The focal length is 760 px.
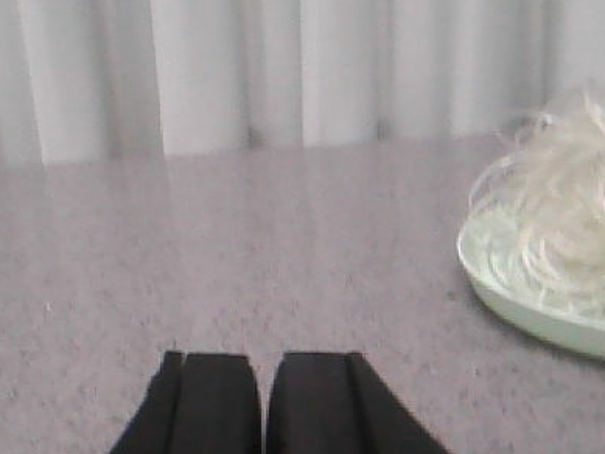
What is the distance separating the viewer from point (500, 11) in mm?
699

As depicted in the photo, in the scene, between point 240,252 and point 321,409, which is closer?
point 321,409

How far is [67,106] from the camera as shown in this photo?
0.701 metres

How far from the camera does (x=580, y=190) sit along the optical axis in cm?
37.5

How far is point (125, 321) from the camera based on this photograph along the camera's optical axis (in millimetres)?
384

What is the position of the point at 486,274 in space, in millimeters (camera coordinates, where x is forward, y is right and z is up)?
(405, 96, -25)

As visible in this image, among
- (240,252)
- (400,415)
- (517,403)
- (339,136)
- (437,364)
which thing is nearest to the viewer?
(400,415)

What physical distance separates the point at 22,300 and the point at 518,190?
0.907ft

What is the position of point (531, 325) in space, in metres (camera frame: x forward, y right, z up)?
(0.345, 0.101, -0.044)

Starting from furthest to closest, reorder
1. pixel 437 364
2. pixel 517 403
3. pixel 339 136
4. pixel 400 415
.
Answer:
pixel 339 136 → pixel 437 364 → pixel 517 403 → pixel 400 415

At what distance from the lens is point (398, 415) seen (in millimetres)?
94

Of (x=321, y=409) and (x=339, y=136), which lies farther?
(x=339, y=136)

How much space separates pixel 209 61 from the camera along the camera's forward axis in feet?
2.273

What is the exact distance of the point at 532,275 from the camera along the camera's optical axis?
0.394 m

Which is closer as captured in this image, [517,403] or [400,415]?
[400,415]

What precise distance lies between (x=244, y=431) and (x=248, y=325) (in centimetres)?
28.0

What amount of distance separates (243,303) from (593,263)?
0.171 meters

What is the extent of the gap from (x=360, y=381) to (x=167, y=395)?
1.03 inches

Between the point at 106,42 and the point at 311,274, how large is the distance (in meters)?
0.402

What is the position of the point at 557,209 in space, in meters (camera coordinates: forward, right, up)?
(0.385, 0.126, 0.009)

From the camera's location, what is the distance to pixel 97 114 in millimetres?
718

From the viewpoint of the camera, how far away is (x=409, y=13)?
0.714 metres

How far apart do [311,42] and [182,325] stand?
14.99 inches
